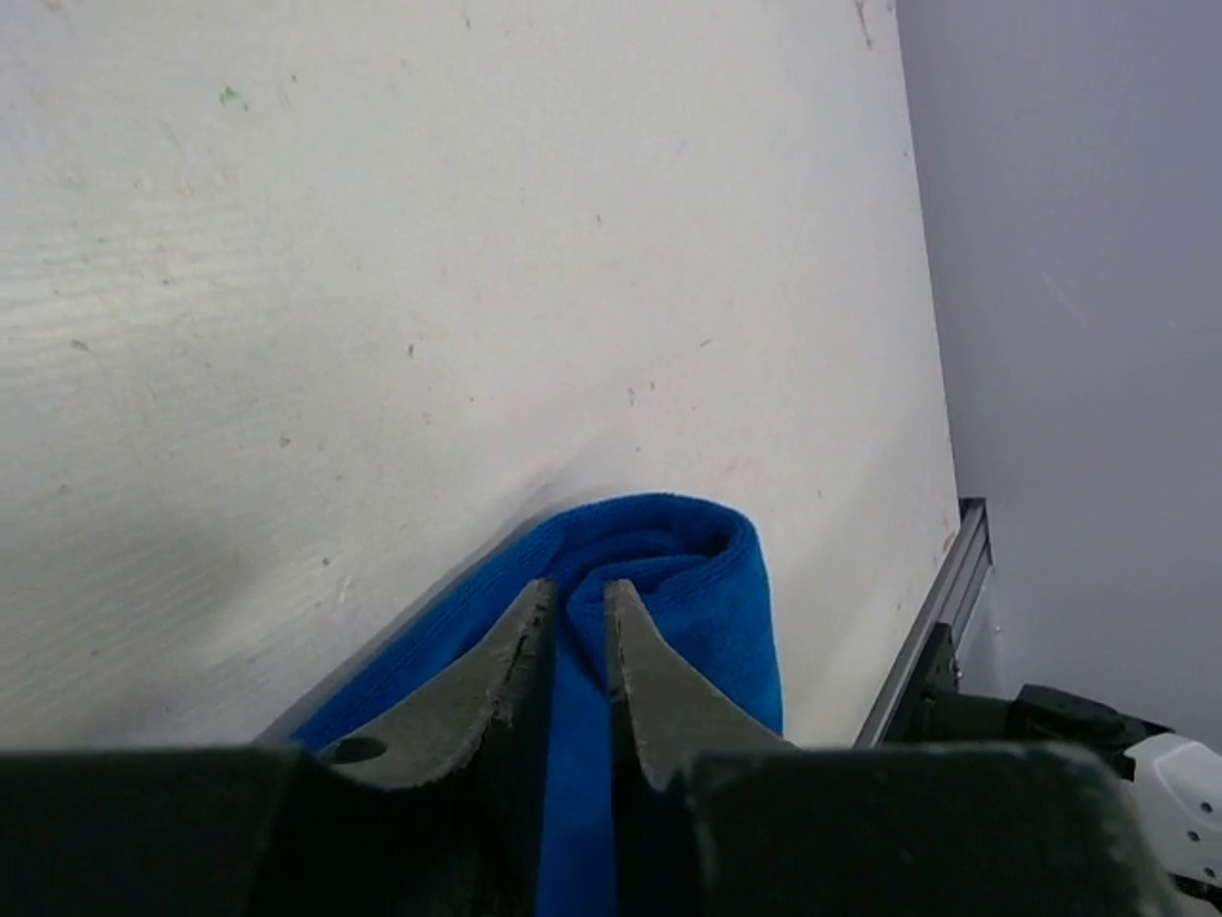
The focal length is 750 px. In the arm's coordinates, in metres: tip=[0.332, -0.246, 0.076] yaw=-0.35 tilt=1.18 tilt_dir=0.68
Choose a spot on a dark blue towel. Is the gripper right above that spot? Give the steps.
Dark blue towel: pixel (707, 606)
Spot straight below the gripper: (378, 570)
Gap right in the picture ≈ 0.083 m
Gap up in the picture ≈ -0.013 m
Picture right, in the arm's axes = (cos(yaw), sin(yaw)) = (cos(-0.35), sin(-0.35)) = (0.939, -0.343)
Picture up, in the arm's axes = (-sin(yaw), cos(yaw)) = (0.343, 0.939)
Move = gap right × picture right + gap up × picture up = 0.083 × (0.939, -0.343) + (-0.013) × (0.343, 0.939) = (0.073, -0.041) m
New position = tip + move = (0.332, -0.246) + (0.073, -0.041) = (0.405, -0.287) m
Distance to move = √(0.073² + (-0.041)²) = 0.084 m
Lined up (within 0.02 m)? 0.084 ≥ 0.02, so no
